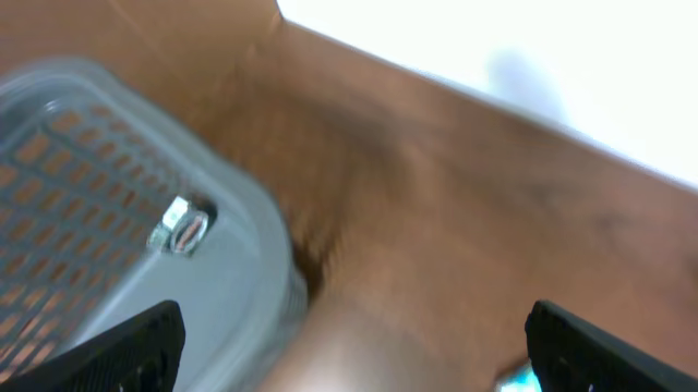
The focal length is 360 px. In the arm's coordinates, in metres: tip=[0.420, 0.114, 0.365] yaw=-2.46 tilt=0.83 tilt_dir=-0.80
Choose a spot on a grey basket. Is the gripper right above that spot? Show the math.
Grey basket: pixel (98, 207)
Spot straight below the gripper: (380, 330)
Error right in the image ≈ -0.300 m
Error up in the image ≈ 0.121 m
Image right, in the arm's axes = (cos(yaw), sin(yaw)) = (cos(-2.46), sin(-2.46)) = (-0.777, -0.630)
Image up, in the arm's axes = (-sin(yaw), cos(yaw)) = (0.630, -0.777)
Move = error right × image right + error up × image up = -0.300 × (-0.777, -0.630) + 0.121 × (0.630, -0.777) = (0.309, 0.095) m
Target = tip + move = (0.420, 0.114) + (0.309, 0.095) = (0.729, 0.209) m
Length of the move = √(0.309² + 0.095²) = 0.323 m
Lined up (within 0.02 m)? 0.323 ≥ 0.02, so no
